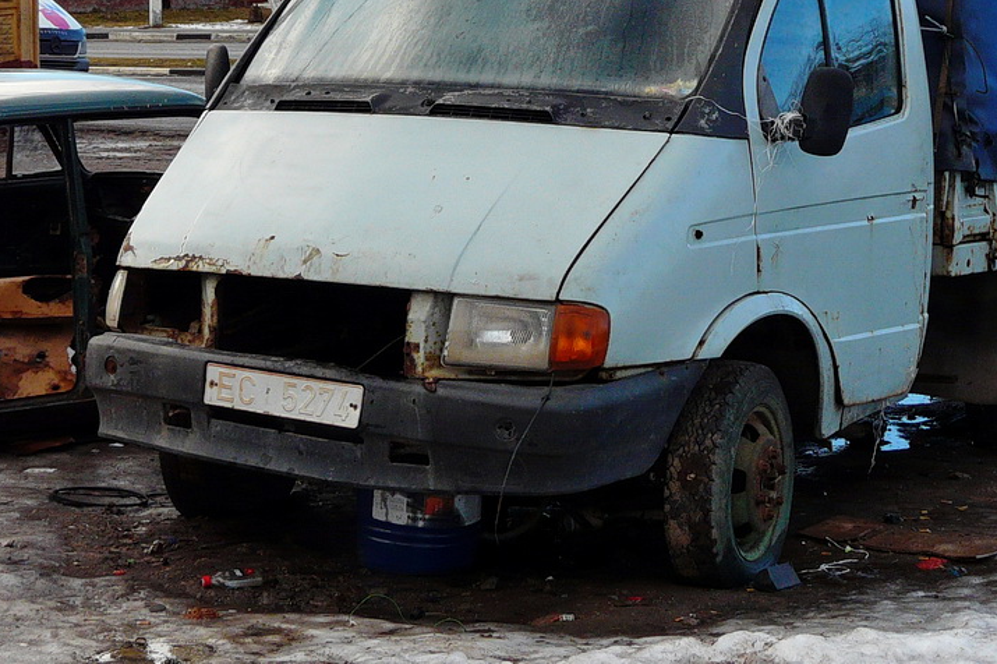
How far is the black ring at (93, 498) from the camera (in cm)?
677.0
